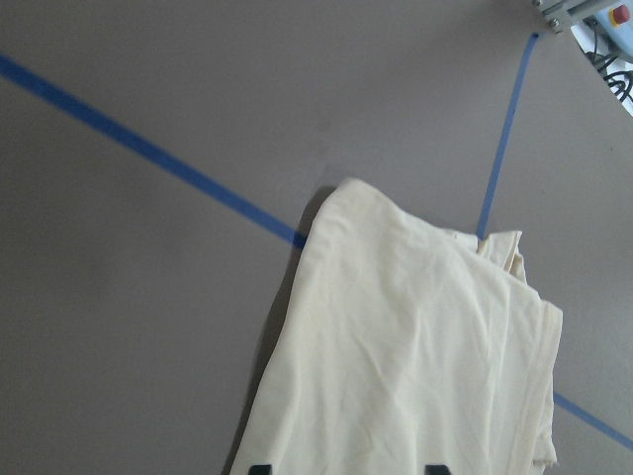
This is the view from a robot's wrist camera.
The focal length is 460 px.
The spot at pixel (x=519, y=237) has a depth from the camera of 43.2 cm.
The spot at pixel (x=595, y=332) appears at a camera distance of 50.0 cm.
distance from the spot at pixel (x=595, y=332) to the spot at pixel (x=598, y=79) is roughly 30.9 cm
